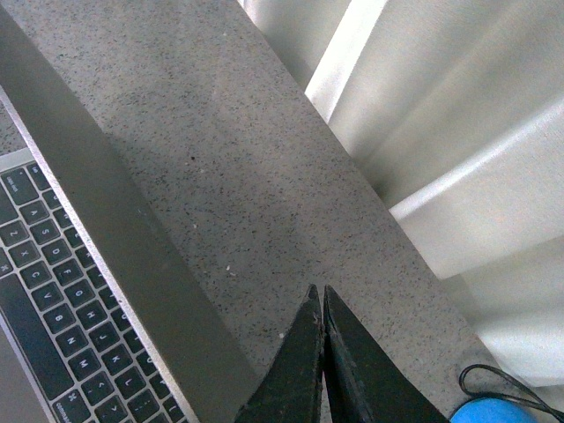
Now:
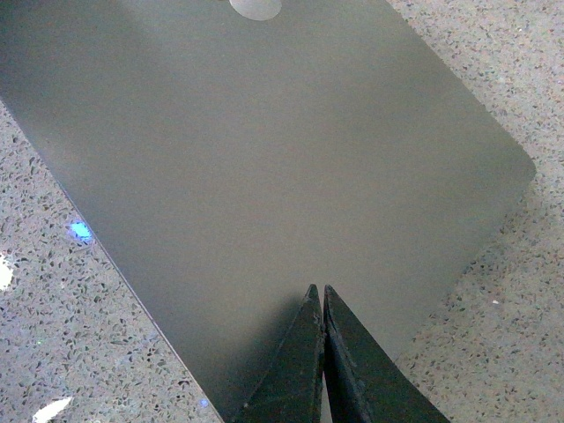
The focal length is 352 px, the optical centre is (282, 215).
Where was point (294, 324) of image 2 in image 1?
on the gripper
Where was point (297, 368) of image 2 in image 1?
on the gripper
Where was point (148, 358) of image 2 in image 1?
out of view
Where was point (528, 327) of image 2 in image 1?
out of view
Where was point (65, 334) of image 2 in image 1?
out of view
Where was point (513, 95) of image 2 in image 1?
hidden
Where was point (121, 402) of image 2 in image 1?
out of view
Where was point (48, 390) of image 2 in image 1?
out of view
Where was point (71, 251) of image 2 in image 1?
out of view
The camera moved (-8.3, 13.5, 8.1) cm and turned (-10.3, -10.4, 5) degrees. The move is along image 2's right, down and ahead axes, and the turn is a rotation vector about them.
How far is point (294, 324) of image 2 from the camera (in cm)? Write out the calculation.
Same point in image 1: it moves with the camera, so can't triangulate
Depth by eye ≈ 8.1 cm
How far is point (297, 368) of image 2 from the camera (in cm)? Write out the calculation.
Same point in image 1: it moves with the camera, so can't triangulate
Depth by eye ≈ 6.8 cm
